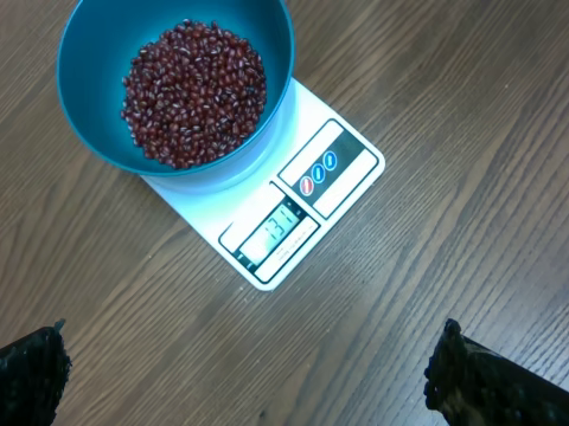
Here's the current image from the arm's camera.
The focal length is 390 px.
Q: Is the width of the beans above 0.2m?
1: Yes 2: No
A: 2
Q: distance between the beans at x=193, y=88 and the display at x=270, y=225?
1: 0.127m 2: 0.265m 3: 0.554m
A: 1
